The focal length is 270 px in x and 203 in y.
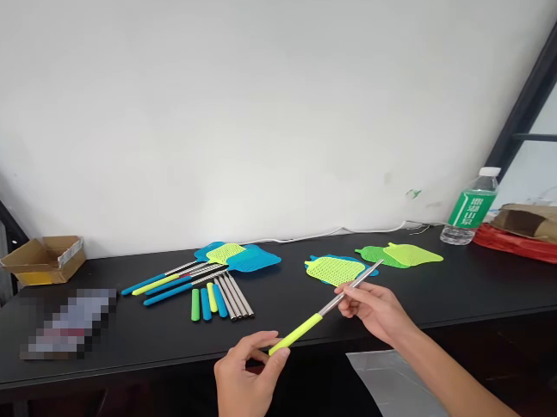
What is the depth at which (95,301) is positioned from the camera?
44.7 centimetres

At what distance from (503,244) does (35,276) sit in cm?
101.7

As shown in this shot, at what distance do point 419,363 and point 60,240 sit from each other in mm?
794

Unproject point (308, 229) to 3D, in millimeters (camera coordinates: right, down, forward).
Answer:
(78, 75, 732)

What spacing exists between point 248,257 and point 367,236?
34.6 centimetres

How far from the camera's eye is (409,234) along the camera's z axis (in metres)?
0.775

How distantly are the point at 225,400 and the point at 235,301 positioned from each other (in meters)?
0.203

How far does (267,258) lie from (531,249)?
55.4 centimetres

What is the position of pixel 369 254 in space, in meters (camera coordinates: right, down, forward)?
(0.208, 0.142, 0.633)

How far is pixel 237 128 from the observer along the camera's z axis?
657 millimetres

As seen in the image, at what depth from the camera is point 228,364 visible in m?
0.273

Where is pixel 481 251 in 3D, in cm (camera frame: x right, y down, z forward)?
(48.3, 14.2, 68.3)

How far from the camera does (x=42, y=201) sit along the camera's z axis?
587 mm

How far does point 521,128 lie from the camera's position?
0.705 meters

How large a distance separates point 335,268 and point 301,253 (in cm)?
10.8

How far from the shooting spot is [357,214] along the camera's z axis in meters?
0.758

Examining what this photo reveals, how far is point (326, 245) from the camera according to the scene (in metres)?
0.698

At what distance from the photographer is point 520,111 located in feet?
2.263
